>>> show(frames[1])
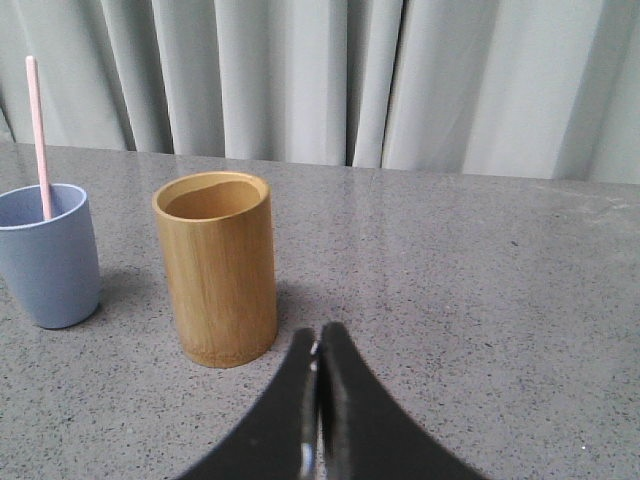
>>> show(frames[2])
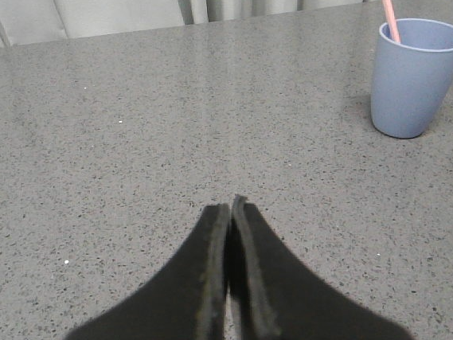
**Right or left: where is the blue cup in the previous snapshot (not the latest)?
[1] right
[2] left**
2

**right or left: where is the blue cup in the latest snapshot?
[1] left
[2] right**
2

